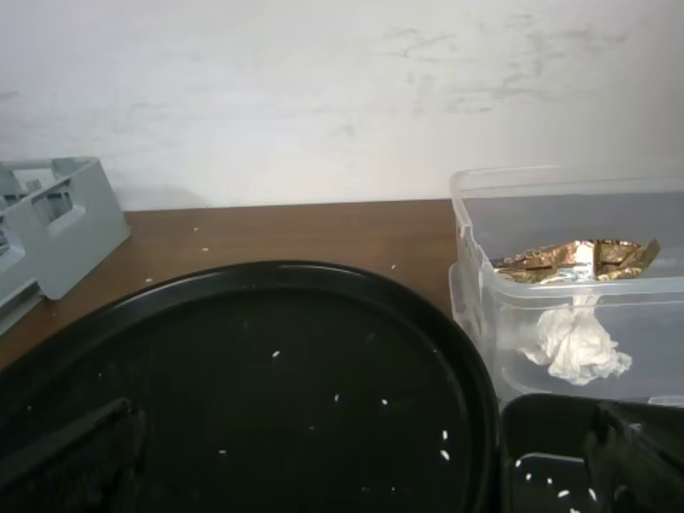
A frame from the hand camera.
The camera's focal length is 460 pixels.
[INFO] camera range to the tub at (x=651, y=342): 27.4 cm
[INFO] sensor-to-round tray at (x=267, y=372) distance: 35.1 cm
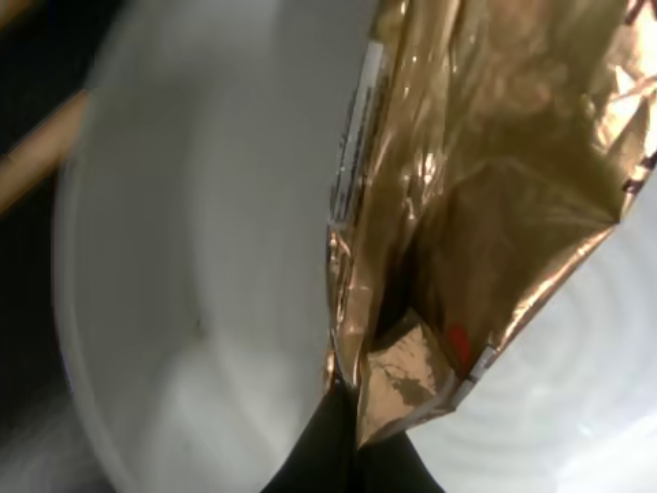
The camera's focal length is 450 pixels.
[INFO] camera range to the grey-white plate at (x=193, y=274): 10.6 cm
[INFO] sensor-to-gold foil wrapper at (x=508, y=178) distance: 8.5 cm
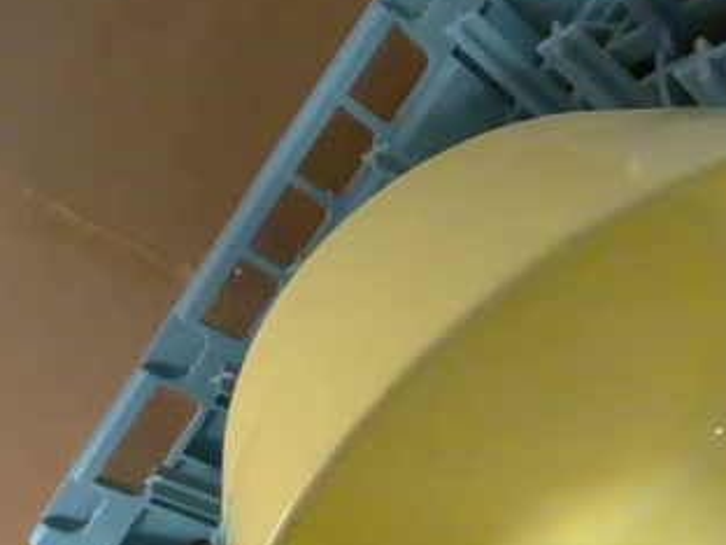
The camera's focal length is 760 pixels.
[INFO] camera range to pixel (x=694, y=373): 15.6 cm
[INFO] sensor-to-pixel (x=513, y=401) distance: 15.1 cm
